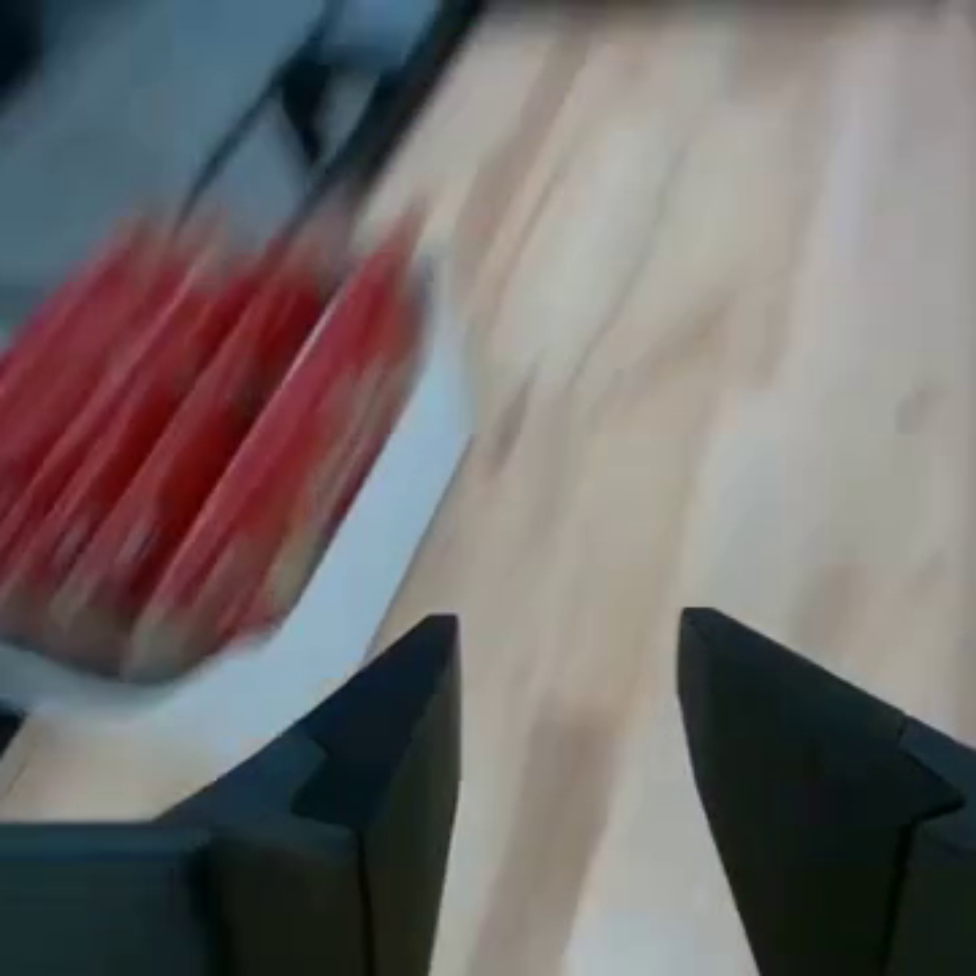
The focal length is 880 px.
The along-axis distance from the fingertips to the red popcorn bag at x=245, y=559 works out to 12.8 centimetres.
Relative to my fingers, the red popcorn bag at x=245, y=559 is on my left.
